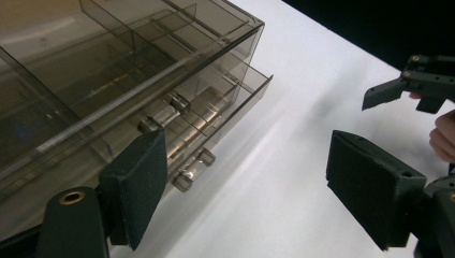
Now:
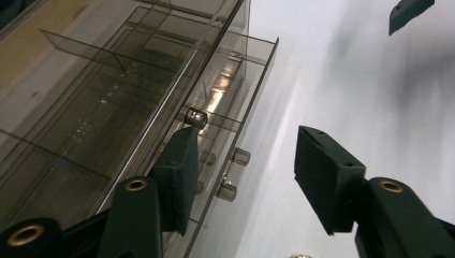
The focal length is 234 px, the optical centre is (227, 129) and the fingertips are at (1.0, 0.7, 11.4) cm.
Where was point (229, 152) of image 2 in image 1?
[196, 149]
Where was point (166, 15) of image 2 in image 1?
[186, 24]
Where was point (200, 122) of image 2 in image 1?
[183, 108]
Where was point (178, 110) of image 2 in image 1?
[165, 91]
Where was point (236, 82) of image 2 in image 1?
[224, 103]
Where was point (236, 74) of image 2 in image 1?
[226, 95]
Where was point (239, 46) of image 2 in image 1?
[238, 72]
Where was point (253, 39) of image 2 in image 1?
[252, 69]
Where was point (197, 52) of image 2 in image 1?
[193, 58]
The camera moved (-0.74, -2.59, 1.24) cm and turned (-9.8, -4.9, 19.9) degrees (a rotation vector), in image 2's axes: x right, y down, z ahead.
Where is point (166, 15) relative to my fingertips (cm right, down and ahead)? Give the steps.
Match in image 1: (186, 24)
Lens distortion: small
Corrected for the turn = (186, 24) rotated by (9.8, 4.9, -19.9) degrees = (161, -6)
Disparity in y = -6 − 15 = -21 px
Pixels from centre = -6 − 129 = -135 px
Depth = (focal length × move down − pixels from centre × move ahead) / disparity = (234 × (-2.59) − (-135) × 1.24) / (-21) = (-606.06 − (-167.4)) / (-21) = -438.66 / (-21) = 20.9 cm
Right of the camera = (x − centre x) × depth / focal length = (166 − 227) × 20.9 / 234 = -5.4 cm
Down from the camera = (y − centre y) × depth / focal length = (15 − 129) × 20.9 / 234 = -10.2 cm
From the fingertips = (right, down, depth) − fingertips = (-5.4, -10.2, 20.9) − (1.0, 0.7, 11.4) = (-6.4, -10.9, 9.5) cm
Between the fingers? no
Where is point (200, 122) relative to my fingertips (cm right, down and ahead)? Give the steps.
Match in image 1: (183, 108)
Lens distortion: small
Corrected for the turn = (183, 108) rotated by (9.8, 4.9, -19.9) degrees = (191, 81)
Disparity in y = 81 − 122 = -41 px
Pixels from centre = 81 − 129 = -48 px
Depth = (focal length × move down − pixels from centre × move ahead) / disparity = (234 × (-2.59) − (-48) × 1.24) / (-41) = (-606.06 − (-59.52)) / (-41) = -546.54 / (-41) = 13.3 cm
Right of the camera = (x − centre x) × depth / focal length = (200 − 227) × 13.3 / 234 = -1.5 cm
Down from the camera = (y − centre y) × depth / focal length = (122 − 129) × 13.3 / 234 = -0.4 cm
From the fingertips = (right, down, depth) − fingertips = (-1.5, -0.4, 13.3) − (1.0, 0.7, 11.4) = (-2.5, -1.1, 1.9) cm
Between the fingers? no
